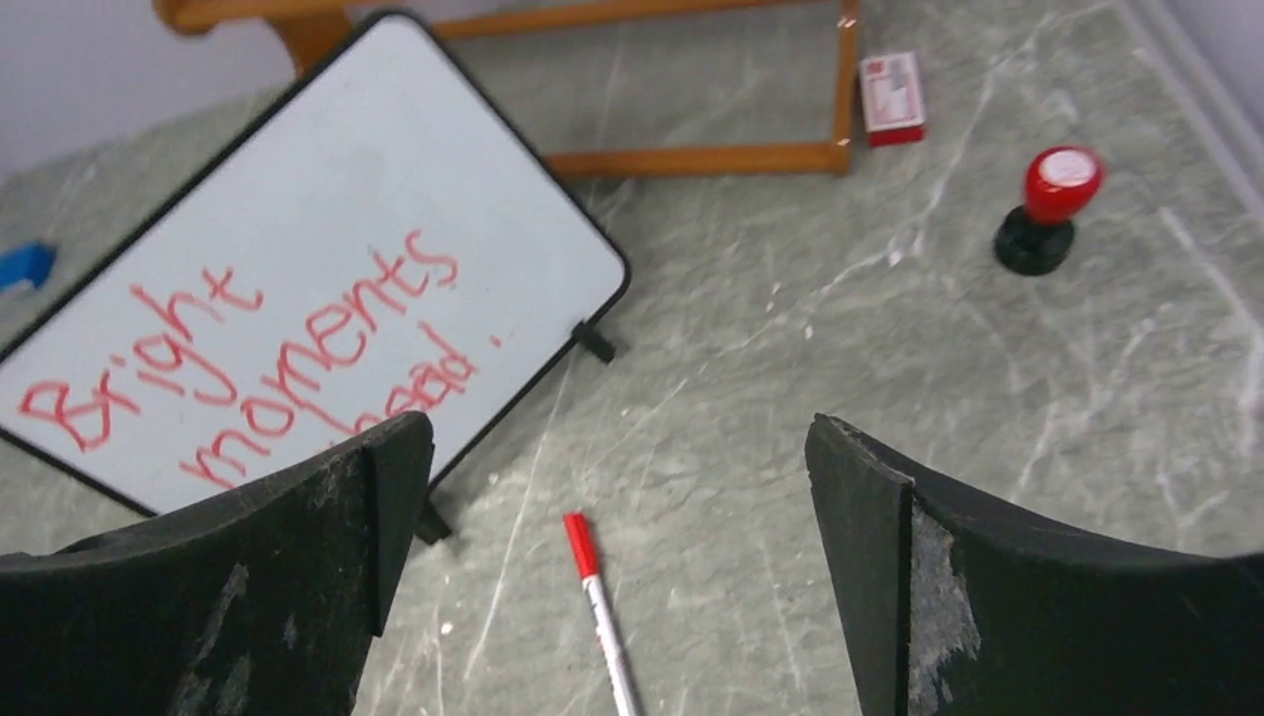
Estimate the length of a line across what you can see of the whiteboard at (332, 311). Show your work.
Actual span ≈ 29.3 cm
Endpoints: (125, 501), (520, 140)
Span in the image = √((520 - 125)² + (501 - 140)²) = 535 px
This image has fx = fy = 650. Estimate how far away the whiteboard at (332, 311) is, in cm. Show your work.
Depth = focal length · actual span / span in the image = 650 · 29.3 / 535 = 35.6 cm
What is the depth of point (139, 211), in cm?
65.9
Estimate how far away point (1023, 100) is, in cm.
44.1
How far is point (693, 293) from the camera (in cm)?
44.7
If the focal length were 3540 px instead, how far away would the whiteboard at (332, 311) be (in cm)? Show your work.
Depth = focal length · actual span / span in the image = 3540 · 29.3 / 535 = 193.9 cm
